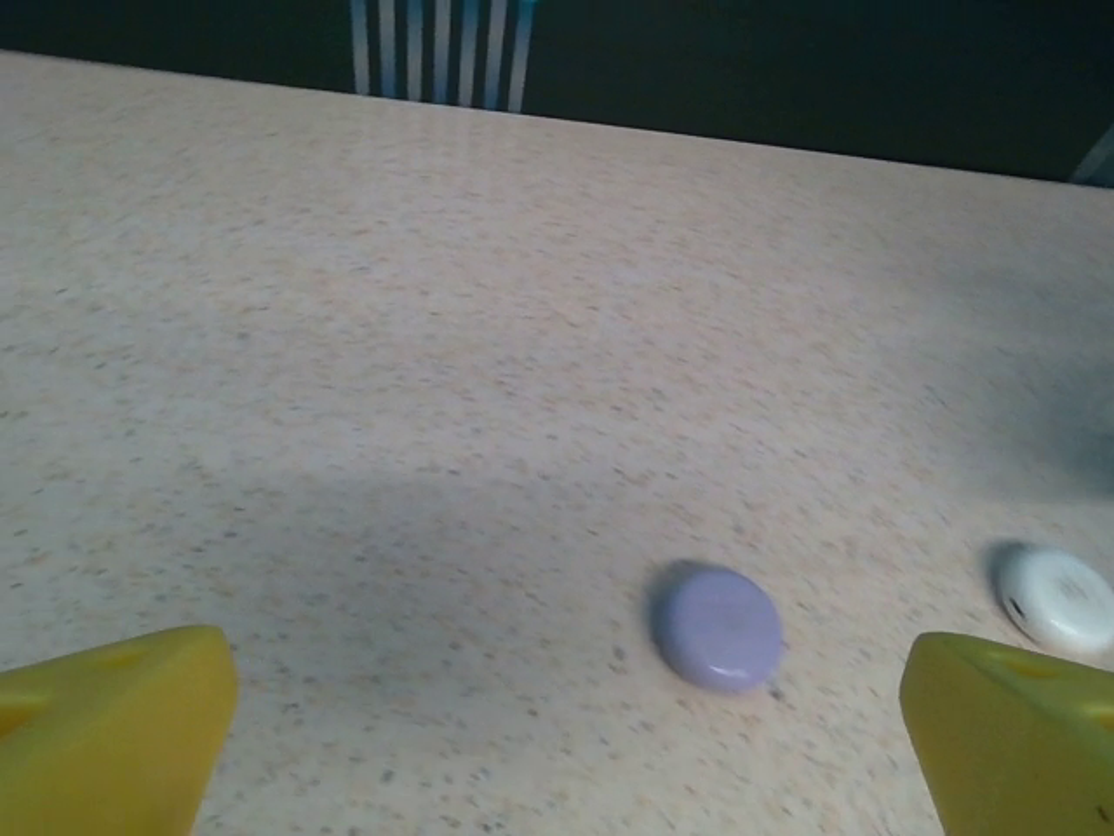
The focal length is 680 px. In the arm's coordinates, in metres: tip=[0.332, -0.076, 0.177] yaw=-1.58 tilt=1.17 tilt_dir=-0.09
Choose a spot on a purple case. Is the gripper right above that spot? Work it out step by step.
Purple case: at (718, 627)
Where the gripper would land: below the image
Gap right in the image ≈ 0.087 m
Gap up in the image ≈ 0.072 m
Image right, in the arm's axes = (cos(yaw), sin(yaw)) = (cos(-1.58), sin(-1.58)) = (-0.009, -1.000)
Image up, in the arm's axes = (-sin(yaw), cos(yaw)) = (1.000, -0.009)
Move = gap right × image right + gap up × image up = 0.087 × (-0.009, -1.000) + 0.072 × (1.000, -0.009) = (0.071, -0.088) m
Target = tip + move = (0.332, -0.076) + (0.071, -0.088) = (0.403, -0.164) m
Distance to move = √(0.071² + (-0.088)²) = 0.113 m
Lined up (within 0.02 m)? 0.113 ≥ 0.02, so no
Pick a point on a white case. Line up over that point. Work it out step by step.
White case: at (1059, 598)
Where the gripper would land: below the image
Gap right in the image ≈ 0.247 m
Gap up in the image ≈ 0.097 m
Image right, in the arm's axes = (cos(yaw), sin(yaw)) = (cos(-1.58), sin(-1.58)) = (-0.009, -1.000)
Image up, in the arm's axes = (-sin(yaw), cos(yaw)) = (1.000, -0.009)
Move = gap right × image right + gap up × image up = 0.247 × (-0.009, -1.000) + 0.097 × (1.000, -0.009) = (0.095, -0.248) m
Target = tip + move = (0.332, -0.076) + (0.095, -0.248) = (0.427, -0.324) m
Distance to move = √(0.095² + (-0.248)²) = 0.266 m
Lined up before moving (within 0.02 m)? 0.266 ≥ 0.02, so no
